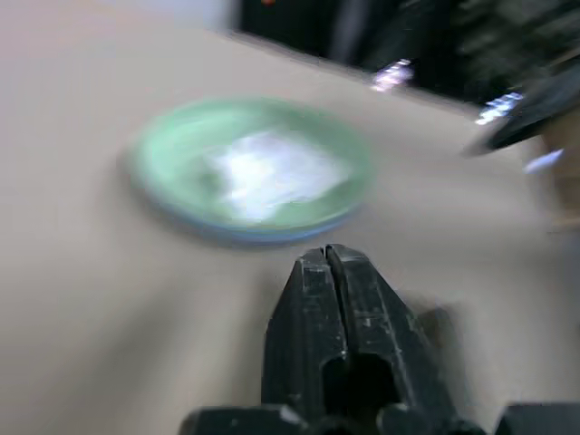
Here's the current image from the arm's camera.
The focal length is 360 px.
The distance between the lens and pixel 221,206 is 253 mm.
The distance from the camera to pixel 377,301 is 69 mm.
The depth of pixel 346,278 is 74 mm.
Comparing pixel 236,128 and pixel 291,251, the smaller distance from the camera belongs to pixel 291,251.
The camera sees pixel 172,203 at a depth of 236 mm.
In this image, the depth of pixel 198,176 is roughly 271 mm.
